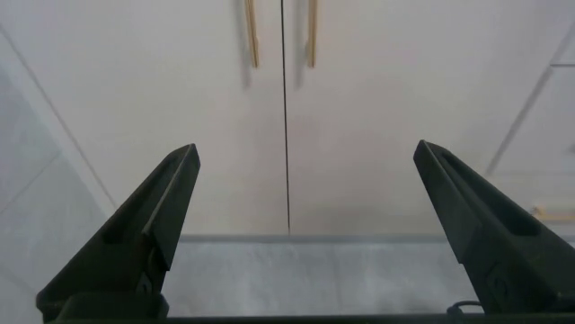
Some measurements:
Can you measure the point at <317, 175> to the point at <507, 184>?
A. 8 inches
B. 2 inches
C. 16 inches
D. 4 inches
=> C. 16 inches
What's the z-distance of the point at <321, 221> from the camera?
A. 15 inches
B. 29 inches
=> B. 29 inches
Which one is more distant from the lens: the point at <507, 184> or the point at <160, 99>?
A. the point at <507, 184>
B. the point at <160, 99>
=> A. the point at <507, 184>
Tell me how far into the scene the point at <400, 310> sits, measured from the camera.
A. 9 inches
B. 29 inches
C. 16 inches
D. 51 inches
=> B. 29 inches
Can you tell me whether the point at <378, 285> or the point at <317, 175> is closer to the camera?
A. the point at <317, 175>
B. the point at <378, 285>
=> A. the point at <317, 175>
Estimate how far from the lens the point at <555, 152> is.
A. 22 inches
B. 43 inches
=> A. 22 inches
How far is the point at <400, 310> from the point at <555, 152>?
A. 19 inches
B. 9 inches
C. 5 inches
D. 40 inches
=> A. 19 inches
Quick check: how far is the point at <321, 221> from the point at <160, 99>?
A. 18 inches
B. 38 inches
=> A. 18 inches
